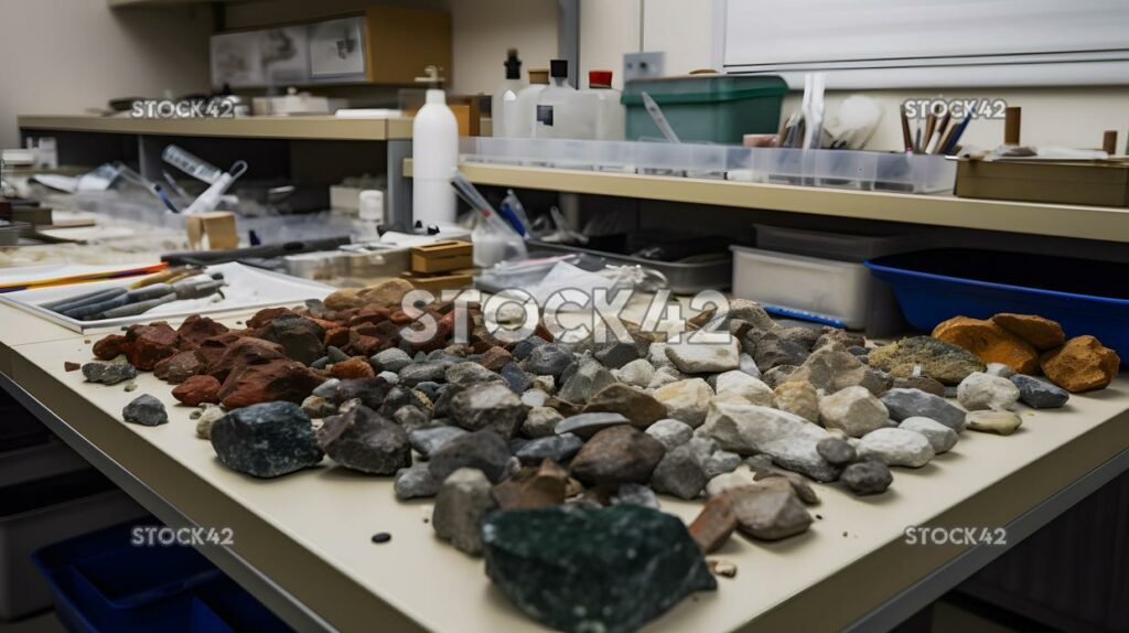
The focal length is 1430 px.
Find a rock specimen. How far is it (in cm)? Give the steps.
Location: (926, 358)
Edge pixels: (869, 354), (984, 364)
Span in pixels = sqrt((984 - 869)**2 + (364 - 354)**2) = 115 px
Actual span ~ 12.4 cm
Depth = focal length * actual span / span in pixels = 1430 * 12.4 / 115 = 154.2 cm
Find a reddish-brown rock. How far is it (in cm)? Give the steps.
Location: (989, 342)
Edge pixels: (939, 324), (1038, 361)
Span in pixels = sqrt((1038 - 939)**2 + (361 - 324)**2) = 106 px
Actual span ~ 11.6 cm
Depth = focal length * actual span / span in pixels = 1430 * 11.6 / 106 = 156.5 cm
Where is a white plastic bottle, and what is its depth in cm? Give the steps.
Location: (433, 156)
Edge pixels: (432, 223), (434, 67)
Span in pixels = sqrt((434 - 432)**2 + (223 - 67)**2) = 156 px
Actual span ~ 26.2 cm
Depth = focal length * actual span / span in pixels = 1430 * 26.2 / 156 = 240.2 cm
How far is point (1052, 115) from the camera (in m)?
1.937
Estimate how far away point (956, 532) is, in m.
1.240
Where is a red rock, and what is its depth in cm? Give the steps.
Location: (269, 384)
Edge pixels: (219, 392), (321, 377)
Span in pixels = sqrt((321 - 219)**2 + (392 - 377)**2) = 103 px
Actual span ~ 10.3 cm
Depth = focal length * actual span / span in pixels = 1430 * 10.3 / 103 = 143.0 cm
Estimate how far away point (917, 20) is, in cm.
206.0
